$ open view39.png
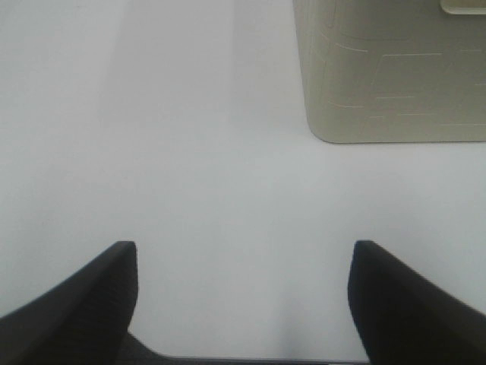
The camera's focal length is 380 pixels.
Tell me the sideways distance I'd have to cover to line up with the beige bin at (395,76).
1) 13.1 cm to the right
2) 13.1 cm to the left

1

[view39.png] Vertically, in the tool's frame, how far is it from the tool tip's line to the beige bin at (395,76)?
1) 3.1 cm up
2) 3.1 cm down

1

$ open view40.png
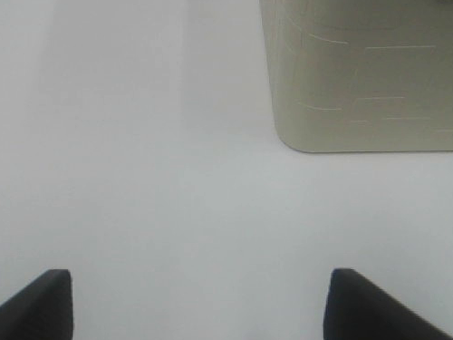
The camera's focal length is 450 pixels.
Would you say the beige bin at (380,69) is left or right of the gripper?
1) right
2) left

1

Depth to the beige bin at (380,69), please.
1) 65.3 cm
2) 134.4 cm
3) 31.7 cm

3

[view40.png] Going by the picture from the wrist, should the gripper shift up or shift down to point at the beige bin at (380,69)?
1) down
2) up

2

